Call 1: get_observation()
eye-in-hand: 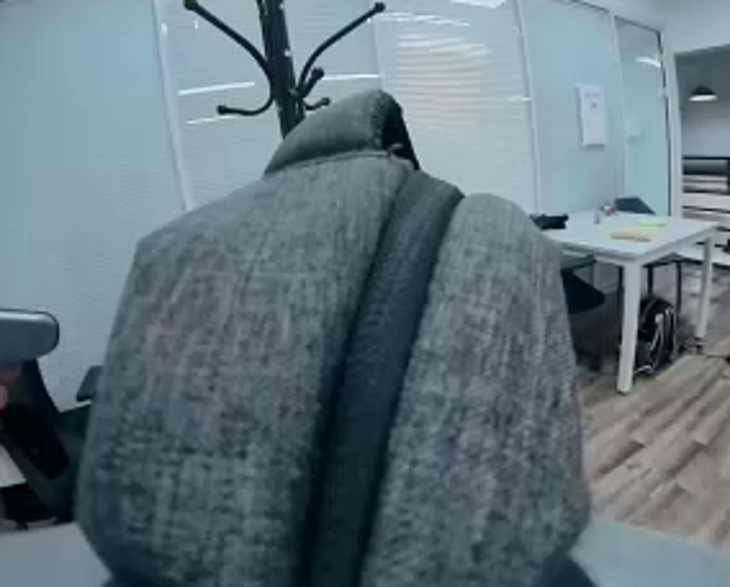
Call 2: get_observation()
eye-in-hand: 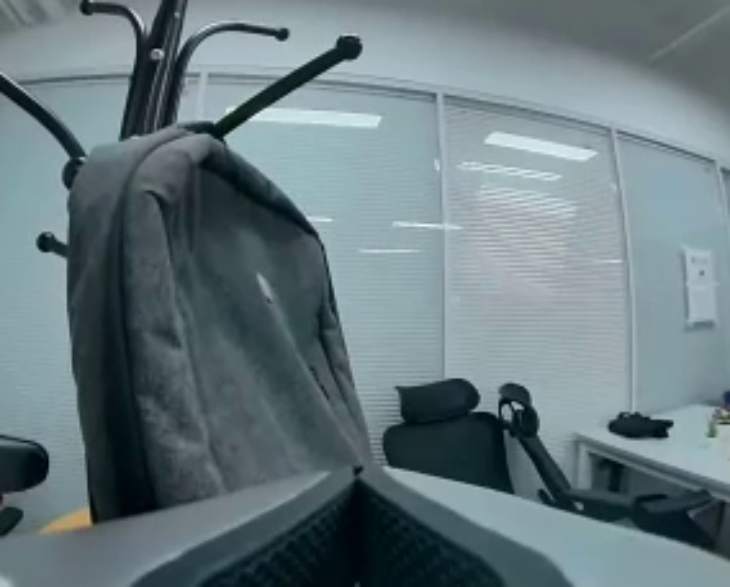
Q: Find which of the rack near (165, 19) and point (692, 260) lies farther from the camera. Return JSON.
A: {"value": "point (692, 260)"}
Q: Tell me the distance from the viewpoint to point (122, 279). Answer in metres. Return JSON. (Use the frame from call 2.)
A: {"value_m": 0.13}
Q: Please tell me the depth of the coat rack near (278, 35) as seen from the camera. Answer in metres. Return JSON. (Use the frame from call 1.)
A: {"value_m": 0.60}
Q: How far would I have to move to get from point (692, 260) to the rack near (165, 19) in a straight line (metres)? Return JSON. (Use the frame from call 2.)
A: {"value_m": 2.64}
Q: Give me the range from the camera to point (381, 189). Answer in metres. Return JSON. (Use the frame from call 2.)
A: {"value_m": 1.56}
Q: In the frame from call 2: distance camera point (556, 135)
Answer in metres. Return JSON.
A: {"value_m": 1.75}
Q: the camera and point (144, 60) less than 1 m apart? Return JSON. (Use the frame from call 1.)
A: {"value": false}
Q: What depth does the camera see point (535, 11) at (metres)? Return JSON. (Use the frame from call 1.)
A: {"value_m": 2.06}
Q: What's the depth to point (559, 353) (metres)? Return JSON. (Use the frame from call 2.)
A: {"value_m": 1.66}
